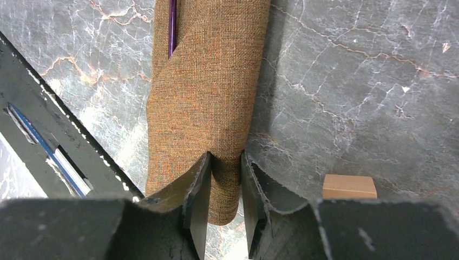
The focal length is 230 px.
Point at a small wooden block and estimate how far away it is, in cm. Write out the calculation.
Location: (349, 186)
Opposite edges: (322, 186), (374, 186)
Size in the image = 374 - 322 = 52 px
True size: about 2.6 cm
Distance from the camera = focal length * true size / size in the image = 230 * 2.6 / 52 = 11.5 cm
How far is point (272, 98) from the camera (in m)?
0.153
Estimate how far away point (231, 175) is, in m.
0.144
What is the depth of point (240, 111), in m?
0.131
